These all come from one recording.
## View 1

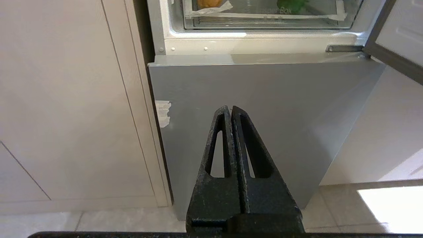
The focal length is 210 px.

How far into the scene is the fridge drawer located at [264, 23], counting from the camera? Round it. 0.52 m.
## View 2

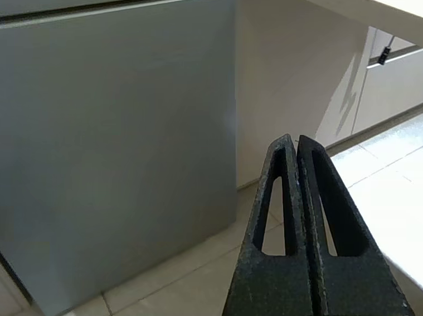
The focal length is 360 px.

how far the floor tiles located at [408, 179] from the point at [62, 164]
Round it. 1.16 m.
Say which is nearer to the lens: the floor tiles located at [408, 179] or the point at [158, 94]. The point at [158, 94].
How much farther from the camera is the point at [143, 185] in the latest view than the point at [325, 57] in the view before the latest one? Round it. 0.37 m.
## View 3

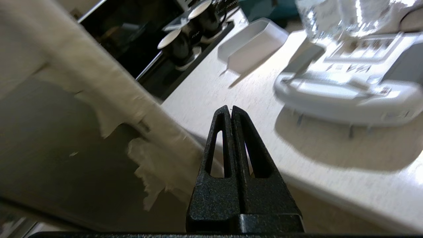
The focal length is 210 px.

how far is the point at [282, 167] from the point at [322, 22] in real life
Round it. 0.27 m.
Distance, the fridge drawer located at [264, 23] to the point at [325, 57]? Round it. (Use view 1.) 0.17 m.
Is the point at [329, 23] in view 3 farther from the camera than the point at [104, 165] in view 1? Nope.
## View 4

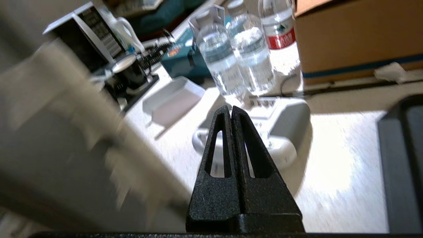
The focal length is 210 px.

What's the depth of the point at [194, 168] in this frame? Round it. 0.39 m.
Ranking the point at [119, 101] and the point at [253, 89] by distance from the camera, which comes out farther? The point at [119, 101].
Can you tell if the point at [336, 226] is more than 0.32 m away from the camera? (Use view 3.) Nope.
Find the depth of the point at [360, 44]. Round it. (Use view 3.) 0.31 m.
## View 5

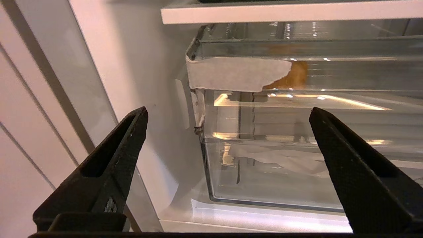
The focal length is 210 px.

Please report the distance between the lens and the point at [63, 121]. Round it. 0.17 m.
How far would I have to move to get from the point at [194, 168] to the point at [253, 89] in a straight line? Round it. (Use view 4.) 0.22 m.
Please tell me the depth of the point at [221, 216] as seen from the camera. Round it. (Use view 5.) 0.19 m.
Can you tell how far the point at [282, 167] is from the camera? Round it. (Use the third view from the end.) 0.29 m.
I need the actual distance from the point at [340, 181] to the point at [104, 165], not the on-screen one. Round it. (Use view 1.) 1.04 m.
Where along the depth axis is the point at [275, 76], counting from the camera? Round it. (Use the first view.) 0.52 m.
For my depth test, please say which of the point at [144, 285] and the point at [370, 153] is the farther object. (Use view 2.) The point at [370, 153].
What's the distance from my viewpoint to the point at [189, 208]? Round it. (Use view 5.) 0.20 m.
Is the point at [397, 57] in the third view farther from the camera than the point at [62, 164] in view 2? Nope.
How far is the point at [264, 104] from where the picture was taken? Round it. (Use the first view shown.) 0.58 m.
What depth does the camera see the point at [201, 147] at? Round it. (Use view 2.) 0.92 m.
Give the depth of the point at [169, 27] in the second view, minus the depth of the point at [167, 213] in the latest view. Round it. 0.52 m.
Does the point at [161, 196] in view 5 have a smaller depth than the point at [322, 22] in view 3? Yep.
